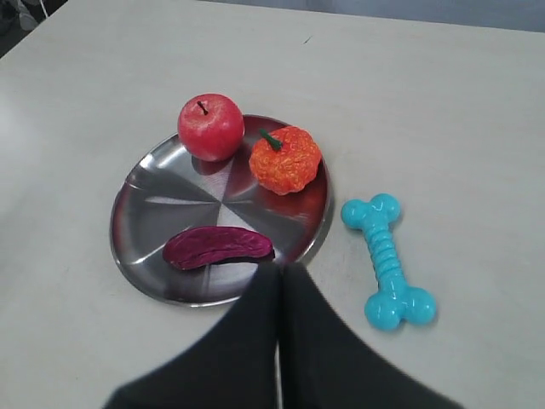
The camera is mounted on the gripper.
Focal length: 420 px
- How far is the turquoise bone at (388,260) to the point at (539,244)?
- 143 mm
- How far is the point at (352,161) to the plate at (148,200)?
- 253 mm
- How far is the point at (201,109) to the point at (196,184)?
- 92 mm
- How far is the point at (235,138) to the point at (242,273)?
- 167 mm
- distance from camera to the plate at (148,200)?
- 521 mm
- From where the camera stands, is the point at (196,184) or the point at (539,244) closer?
- The point at (539,244)
